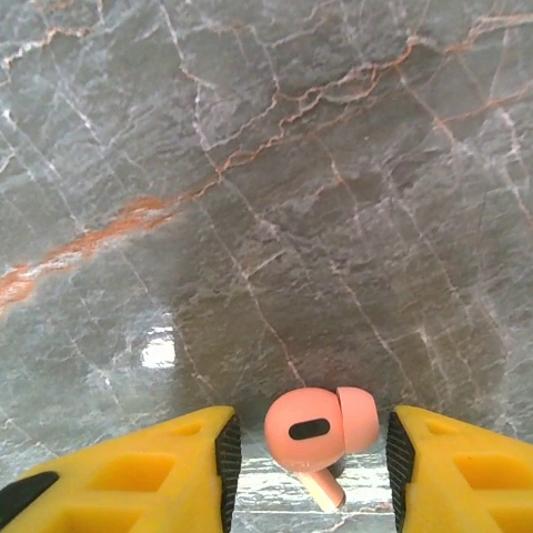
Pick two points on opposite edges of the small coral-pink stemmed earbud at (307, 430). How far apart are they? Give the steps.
Real span ≈ 1.7 cm
Opposite edges: (269, 411), (348, 452)
Apparent span = √((348 - 269)² + (452 - 411)²) = 89 px
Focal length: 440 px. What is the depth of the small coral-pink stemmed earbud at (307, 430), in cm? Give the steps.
Distance from the camera = focal length · real span / apparent span = 440 · 1.7 / 89 = 8.4 cm
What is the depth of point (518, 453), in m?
0.07
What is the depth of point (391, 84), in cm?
6.9
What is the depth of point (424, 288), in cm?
8.1
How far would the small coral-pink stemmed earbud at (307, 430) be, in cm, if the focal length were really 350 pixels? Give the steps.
Distance from the camera = focal length · real span / apparent span = 350 · 1.7 / 89 = 6.7 cm
